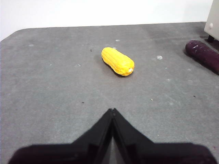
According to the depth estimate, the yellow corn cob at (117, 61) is 14 in from the camera.
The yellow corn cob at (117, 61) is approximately 2 in in width.
